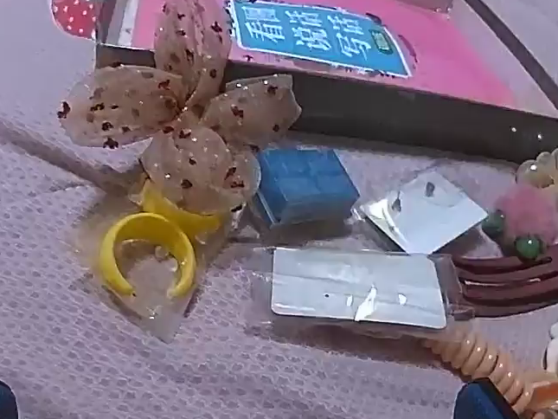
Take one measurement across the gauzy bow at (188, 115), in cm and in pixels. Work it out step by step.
Real size ≈ 6.9 cm
Endpoints: (140, 65), (256, 186)
Apparent size = √((256 − 140)² + (186 − 65)²) = 168 px
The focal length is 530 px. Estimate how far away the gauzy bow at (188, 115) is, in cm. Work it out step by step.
Distance = focal length × real size ÷ apparent size = 530 × 6.9 ÷ 168 = 21.8 cm
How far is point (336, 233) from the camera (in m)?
0.241
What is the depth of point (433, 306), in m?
0.203
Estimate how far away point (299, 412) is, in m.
0.184
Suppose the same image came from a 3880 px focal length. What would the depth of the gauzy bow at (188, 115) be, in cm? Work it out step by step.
Distance = focal length × real size ÷ apparent size = 3880 × 6.9 ÷ 168 = 159.4 cm
